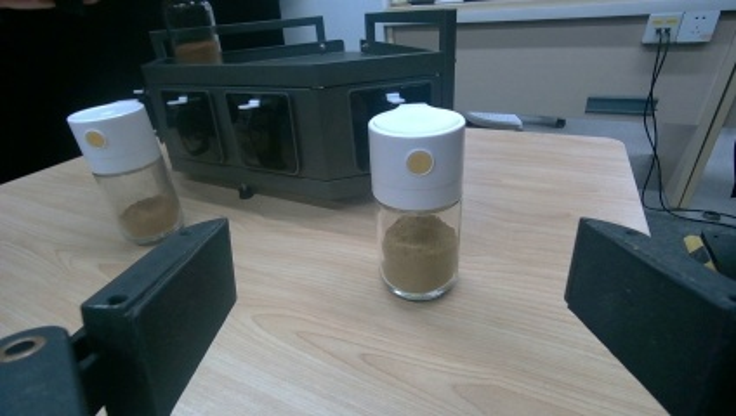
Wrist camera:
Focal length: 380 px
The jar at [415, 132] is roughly 54 mm across.
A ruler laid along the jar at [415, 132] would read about 141 mm.
